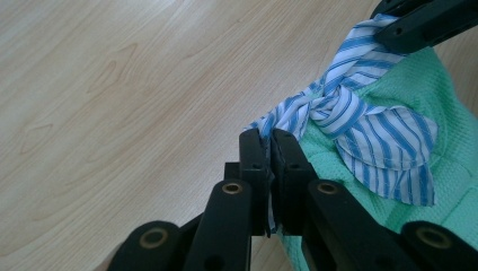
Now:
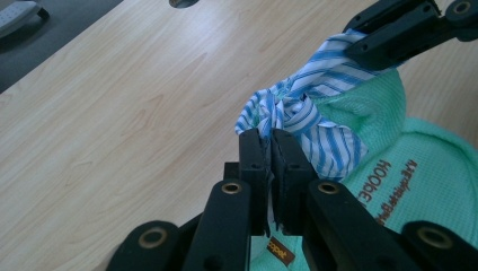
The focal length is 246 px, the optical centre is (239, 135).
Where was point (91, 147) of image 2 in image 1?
[50, 107]
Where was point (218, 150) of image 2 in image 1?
[208, 107]
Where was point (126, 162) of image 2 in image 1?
[97, 123]
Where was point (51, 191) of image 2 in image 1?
[1, 161]
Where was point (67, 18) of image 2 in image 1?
out of view
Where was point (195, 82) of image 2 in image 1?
[176, 29]
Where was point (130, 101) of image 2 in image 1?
[95, 50]
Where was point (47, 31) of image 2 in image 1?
out of view
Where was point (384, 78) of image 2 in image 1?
moved
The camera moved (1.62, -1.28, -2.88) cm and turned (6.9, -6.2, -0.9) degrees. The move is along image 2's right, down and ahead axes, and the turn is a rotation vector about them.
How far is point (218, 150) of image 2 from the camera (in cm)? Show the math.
Same point in image 1: (208, 107)
Lens distortion: small
Corrected for the turn = (208, 107) rotated by (-6.9, 6.2, 0.9) degrees = (235, 137)
Disparity in x = 235 - 218 = 17 px
Pixels from centre = 235 - 239 = -4 px
Depth = (focal length · move right - pixels from centre · move ahead) / disparity = (246 · 1.62 - (-4) · (-2.88)) / 17 = (398.52 - 11.52) / 17 = 387 / 17 = 22.8 cm
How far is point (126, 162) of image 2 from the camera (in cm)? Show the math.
Same point in image 1: (97, 123)
Lens distortion: small
Corrected for the turn = (97, 123) rotated by (-6.9, 6.2, 0.9) degrees = (130, 151)
Disparity in y = 151 - 162 = -11 px
Pixels from centre = 151 - 135 = 16 px
Depth = (focal length · move down - pixels from centre · move ahead) / disparity = (246 · (-1.28) - 16 · (-2.88)) / (-11) = (-314.88 - (-46.08)) / (-11) = -268.8 / (-11) = 24.4 cm
